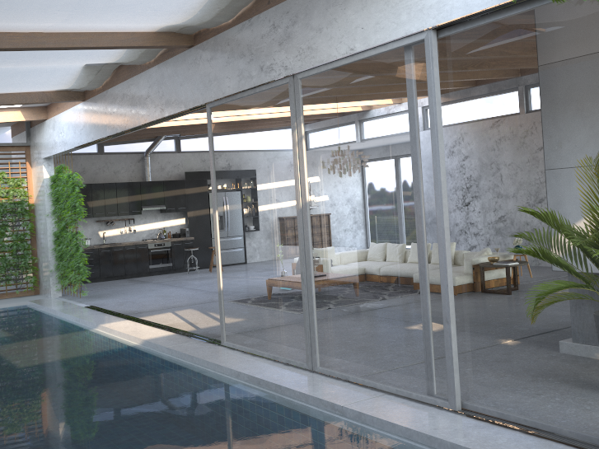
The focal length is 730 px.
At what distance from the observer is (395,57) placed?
5493mm

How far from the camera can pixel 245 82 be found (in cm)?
742

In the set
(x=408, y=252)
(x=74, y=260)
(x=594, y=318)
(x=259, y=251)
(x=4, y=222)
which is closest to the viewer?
(x=594, y=318)

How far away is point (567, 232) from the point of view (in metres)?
4.43

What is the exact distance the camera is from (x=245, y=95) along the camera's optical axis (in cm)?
745

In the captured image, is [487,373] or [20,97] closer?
[487,373]

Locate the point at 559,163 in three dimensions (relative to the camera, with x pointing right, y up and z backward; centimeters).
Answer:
(159, 37, -443)

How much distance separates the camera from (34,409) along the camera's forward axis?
6.36m

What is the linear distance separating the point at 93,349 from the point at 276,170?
3.58 m

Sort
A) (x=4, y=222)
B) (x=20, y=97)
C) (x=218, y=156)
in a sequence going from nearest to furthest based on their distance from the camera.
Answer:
1. (x=218, y=156)
2. (x=20, y=97)
3. (x=4, y=222)

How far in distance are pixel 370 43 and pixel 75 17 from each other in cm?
291

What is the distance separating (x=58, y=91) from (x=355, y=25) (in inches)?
288

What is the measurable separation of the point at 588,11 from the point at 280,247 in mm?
3758

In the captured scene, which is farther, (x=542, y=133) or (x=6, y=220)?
(x=6, y=220)

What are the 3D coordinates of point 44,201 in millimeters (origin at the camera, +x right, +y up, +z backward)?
(-5010, 458, -14446)

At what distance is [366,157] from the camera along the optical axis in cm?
588

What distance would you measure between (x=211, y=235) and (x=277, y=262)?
11.9 metres

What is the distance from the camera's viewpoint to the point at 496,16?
474 centimetres

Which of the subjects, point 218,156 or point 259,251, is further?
point 218,156

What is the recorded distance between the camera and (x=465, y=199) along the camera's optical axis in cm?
512

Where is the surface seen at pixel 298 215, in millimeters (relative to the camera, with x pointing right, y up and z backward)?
(-7, 85, -6769)

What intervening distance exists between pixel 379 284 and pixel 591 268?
1.91 m

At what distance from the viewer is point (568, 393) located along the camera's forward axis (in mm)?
4522
